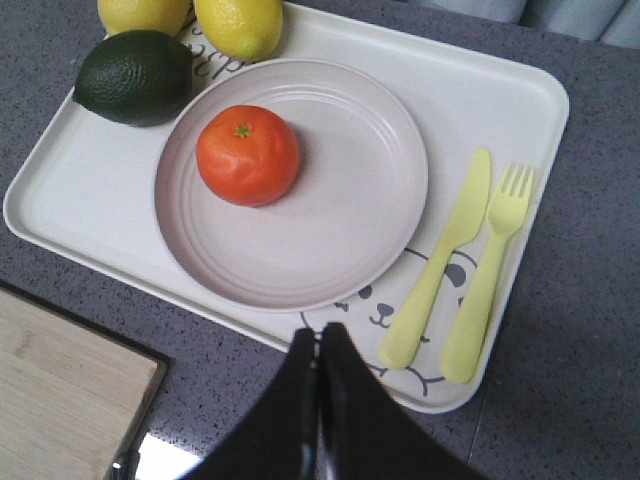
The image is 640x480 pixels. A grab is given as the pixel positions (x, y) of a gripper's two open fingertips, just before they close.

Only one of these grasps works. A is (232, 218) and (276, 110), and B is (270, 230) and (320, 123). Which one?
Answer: A

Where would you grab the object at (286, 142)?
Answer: [[194, 190], [307, 133]]

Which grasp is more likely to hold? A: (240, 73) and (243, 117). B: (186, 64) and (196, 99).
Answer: A

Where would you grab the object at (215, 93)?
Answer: [[152, 237], [196, 220]]

